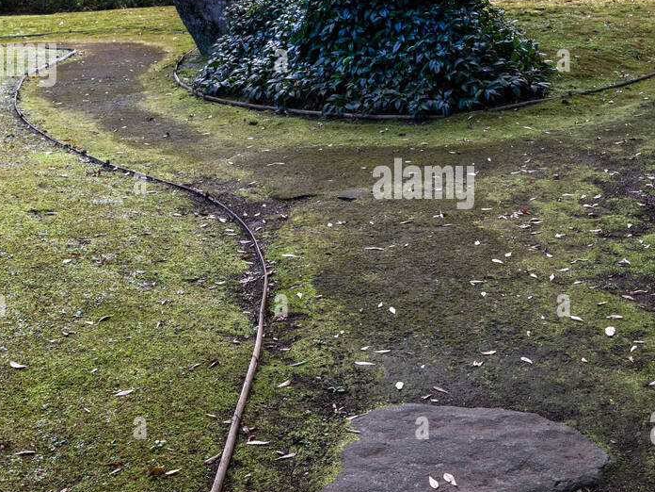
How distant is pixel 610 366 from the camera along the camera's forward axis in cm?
406

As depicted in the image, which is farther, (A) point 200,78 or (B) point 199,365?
(A) point 200,78

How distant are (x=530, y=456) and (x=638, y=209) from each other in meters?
3.17

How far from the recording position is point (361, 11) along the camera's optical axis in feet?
32.3

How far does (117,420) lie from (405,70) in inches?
248

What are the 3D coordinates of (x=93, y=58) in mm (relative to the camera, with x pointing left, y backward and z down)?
(3754, -13763, -3038)

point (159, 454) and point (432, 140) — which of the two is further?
point (432, 140)

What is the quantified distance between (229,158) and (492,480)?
17.8 feet

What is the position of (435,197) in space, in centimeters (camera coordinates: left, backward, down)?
(-87, -657, -39)

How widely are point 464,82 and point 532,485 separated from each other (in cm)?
646

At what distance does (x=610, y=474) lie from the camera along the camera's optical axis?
327 centimetres

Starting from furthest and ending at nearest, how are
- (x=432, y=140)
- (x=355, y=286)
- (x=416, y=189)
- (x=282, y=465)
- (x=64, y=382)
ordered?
1. (x=432, y=140)
2. (x=416, y=189)
3. (x=355, y=286)
4. (x=64, y=382)
5. (x=282, y=465)

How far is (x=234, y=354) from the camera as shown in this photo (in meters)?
4.49

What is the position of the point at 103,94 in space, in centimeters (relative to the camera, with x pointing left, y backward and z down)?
(295, -1125, -201)

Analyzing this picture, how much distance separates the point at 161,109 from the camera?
33.8ft

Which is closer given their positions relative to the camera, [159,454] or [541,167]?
[159,454]

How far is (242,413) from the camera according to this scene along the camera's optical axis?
394 centimetres

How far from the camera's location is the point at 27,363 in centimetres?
446

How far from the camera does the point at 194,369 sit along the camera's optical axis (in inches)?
171

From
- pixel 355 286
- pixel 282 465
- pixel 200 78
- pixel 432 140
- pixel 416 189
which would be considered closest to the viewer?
pixel 282 465

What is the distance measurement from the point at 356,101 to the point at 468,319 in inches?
199

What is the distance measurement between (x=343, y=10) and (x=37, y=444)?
7316 mm

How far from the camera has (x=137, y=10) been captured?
18841 mm
